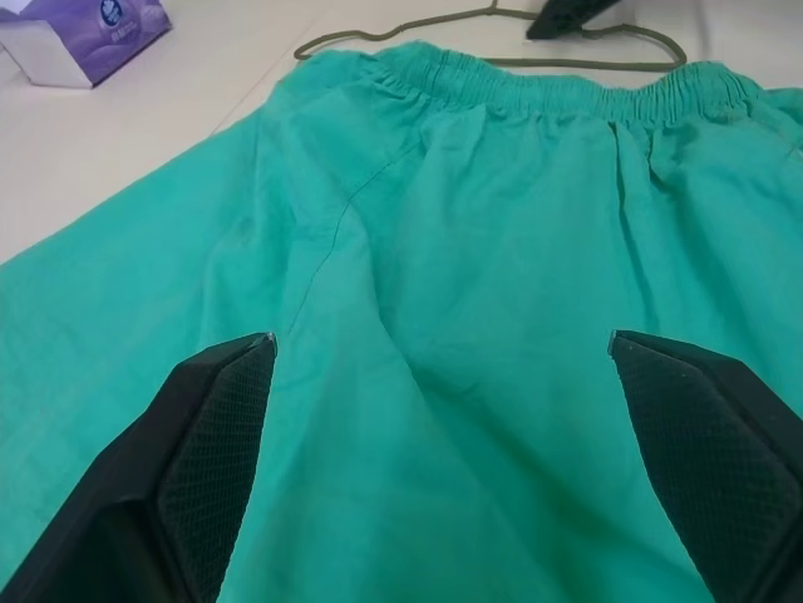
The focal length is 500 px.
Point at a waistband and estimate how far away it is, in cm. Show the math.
Position in the image: (700, 88)
Edge pixels: (389, 72), (755, 98)
Size in pixels = sqrt((755 - 389)**2 + (98 - 72)**2) = 367 px
True size ~ 18.7 cm
Depth = focal length * true size / size in pixels = 500 * 18.7 / 367 = 25.5 cm
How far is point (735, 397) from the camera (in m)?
0.07
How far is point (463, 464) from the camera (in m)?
0.15
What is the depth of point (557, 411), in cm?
15.6
